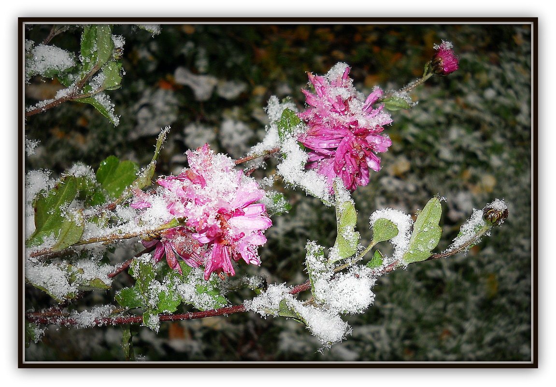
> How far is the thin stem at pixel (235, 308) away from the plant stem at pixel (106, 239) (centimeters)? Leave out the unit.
6
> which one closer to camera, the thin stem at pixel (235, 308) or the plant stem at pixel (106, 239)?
plant stem
